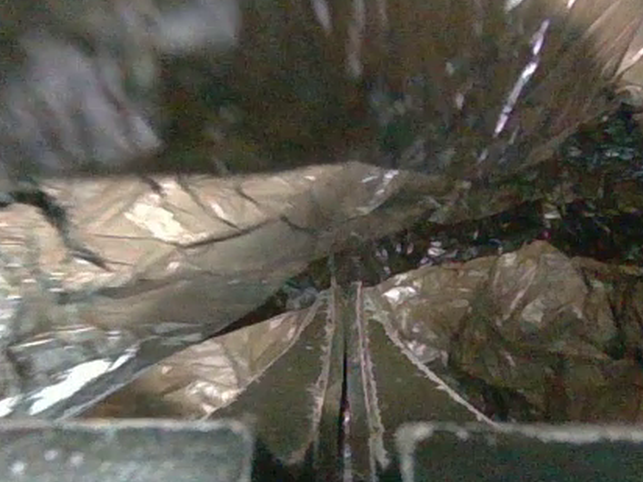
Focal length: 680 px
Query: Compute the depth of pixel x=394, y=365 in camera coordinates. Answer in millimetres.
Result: Measured from the camera, pixel x=394, y=365 is 99 mm away.
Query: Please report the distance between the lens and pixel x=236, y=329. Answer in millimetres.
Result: Measured from the camera, pixel x=236, y=329 is 253 mm away.
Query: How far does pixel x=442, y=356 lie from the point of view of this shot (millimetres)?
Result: From the lens, pixel x=442, y=356 is about 237 mm away.
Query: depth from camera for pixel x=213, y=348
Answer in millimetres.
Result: Along the camera's viewing axis, pixel x=213, y=348 is 252 mm out.
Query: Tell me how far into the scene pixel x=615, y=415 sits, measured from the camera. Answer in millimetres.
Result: From the viewpoint of this photo, pixel x=615, y=415 is 228 mm away.
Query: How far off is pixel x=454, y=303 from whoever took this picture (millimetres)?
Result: In this image, the depth of pixel x=454, y=303 is roughly 244 mm.
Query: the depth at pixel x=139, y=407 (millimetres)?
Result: The distance between the lens and pixel x=139, y=407 is 246 mm.
